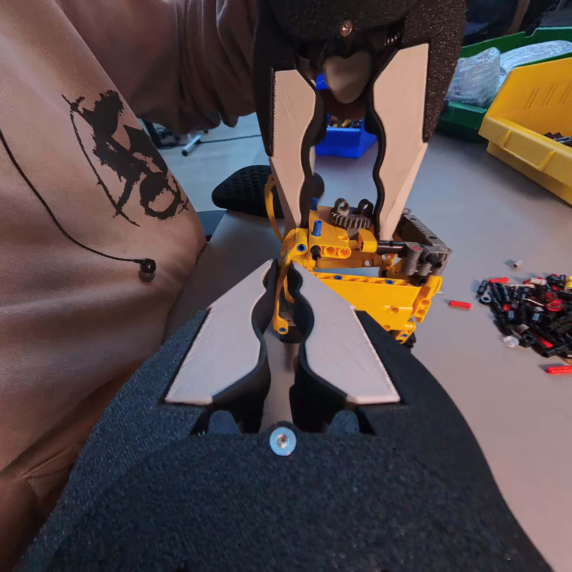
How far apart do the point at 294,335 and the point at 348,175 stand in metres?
0.330

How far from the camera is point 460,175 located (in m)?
0.357

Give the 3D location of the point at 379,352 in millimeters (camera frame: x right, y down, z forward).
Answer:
(30, 21, 77)

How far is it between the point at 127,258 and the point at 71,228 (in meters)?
0.044

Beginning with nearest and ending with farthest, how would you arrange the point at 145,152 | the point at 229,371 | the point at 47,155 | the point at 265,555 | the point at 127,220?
the point at 265,555 < the point at 229,371 < the point at 47,155 < the point at 127,220 < the point at 145,152

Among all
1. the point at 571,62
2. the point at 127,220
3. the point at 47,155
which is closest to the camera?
the point at 47,155

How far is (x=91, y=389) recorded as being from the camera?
15.9cm

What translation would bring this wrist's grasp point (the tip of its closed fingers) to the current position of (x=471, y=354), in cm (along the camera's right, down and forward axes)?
(14.2, 6.7, 3.1)

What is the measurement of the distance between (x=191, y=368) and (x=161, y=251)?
211mm

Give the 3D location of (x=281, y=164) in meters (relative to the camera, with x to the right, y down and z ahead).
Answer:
(-0.002, -0.072, 0.142)

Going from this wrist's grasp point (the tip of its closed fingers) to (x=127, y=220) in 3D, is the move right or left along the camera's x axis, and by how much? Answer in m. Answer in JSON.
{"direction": "left", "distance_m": 0.143}

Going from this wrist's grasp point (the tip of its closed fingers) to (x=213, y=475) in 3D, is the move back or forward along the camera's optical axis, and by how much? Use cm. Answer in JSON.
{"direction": "back", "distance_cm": 10.6}

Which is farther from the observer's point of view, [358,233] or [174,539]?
[358,233]

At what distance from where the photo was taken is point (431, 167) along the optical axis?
1.265 feet

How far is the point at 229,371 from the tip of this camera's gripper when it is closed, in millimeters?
92

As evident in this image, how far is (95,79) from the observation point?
206 millimetres

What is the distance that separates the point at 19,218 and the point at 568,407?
0.359 m

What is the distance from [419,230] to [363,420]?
13.0 centimetres

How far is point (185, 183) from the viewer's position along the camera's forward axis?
2.157 metres

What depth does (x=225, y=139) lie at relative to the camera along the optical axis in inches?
113.65

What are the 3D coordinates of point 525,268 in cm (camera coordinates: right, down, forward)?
(22.9, -1.7, 23.0)

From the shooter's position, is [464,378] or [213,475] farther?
[464,378]

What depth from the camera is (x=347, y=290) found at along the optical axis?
145mm

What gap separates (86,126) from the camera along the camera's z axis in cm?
19.2

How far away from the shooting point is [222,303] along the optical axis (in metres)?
0.098

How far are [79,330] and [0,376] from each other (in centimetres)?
4.1

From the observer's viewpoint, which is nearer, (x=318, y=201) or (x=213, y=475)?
(x=213, y=475)
